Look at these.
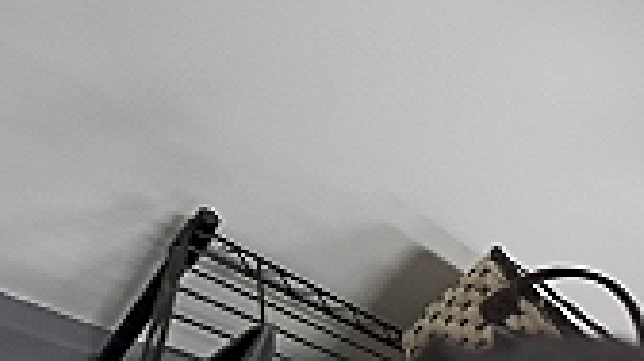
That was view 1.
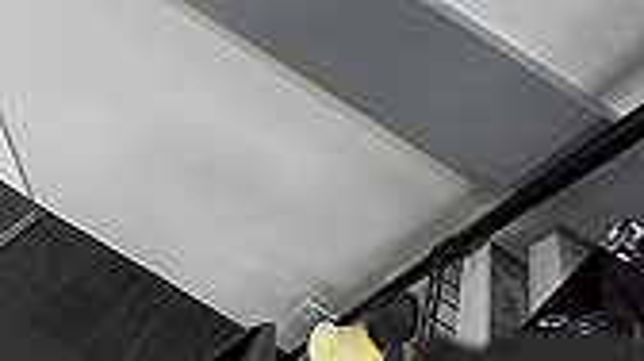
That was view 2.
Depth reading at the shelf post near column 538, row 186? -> 355 millimeters
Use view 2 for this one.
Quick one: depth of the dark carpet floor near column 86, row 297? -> 1104 millimeters
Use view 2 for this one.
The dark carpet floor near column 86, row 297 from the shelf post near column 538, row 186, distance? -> 1281 millimeters
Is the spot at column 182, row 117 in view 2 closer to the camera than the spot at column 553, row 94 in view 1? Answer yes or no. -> no
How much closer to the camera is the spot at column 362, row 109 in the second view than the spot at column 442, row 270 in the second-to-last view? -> 78 millimeters
